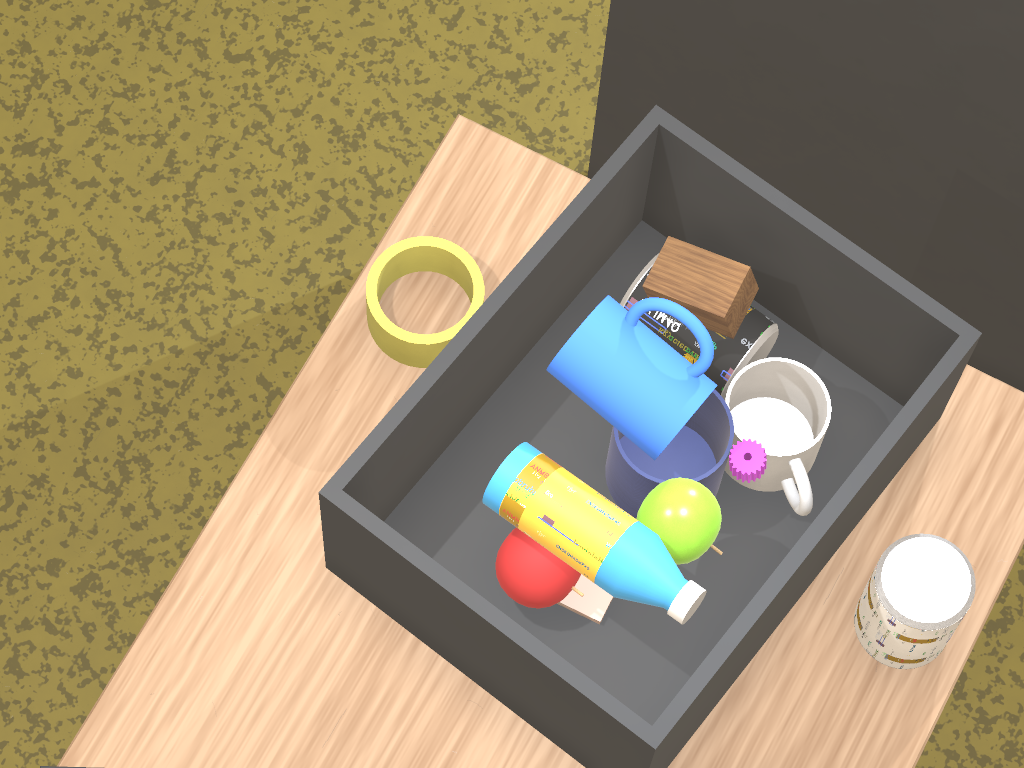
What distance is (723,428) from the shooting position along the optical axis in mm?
2053

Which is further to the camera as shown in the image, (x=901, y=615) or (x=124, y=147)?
(x=124, y=147)

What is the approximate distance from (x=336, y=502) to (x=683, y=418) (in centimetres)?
25.9

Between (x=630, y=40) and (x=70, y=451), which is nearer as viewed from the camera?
(x=630, y=40)

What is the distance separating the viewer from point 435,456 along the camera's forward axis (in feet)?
6.884

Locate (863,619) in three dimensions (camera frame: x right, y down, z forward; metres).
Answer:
(0.264, 0.177, 2.032)

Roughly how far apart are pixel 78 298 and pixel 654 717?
1141 millimetres

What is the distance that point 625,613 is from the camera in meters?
2.066

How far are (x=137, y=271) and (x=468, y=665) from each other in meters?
1.077

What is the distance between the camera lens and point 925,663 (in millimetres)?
2053

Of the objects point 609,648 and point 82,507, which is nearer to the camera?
point 609,648

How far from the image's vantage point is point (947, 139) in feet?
8.435

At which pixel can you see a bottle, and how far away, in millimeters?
[589,533], 1930 millimeters

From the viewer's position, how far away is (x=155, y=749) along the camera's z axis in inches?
79.42

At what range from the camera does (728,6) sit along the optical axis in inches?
100.88

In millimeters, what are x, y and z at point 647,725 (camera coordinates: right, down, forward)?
(93, 235, 1862)

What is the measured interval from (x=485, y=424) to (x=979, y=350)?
94.9 cm

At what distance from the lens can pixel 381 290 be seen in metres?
2.152

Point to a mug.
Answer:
(636, 371)
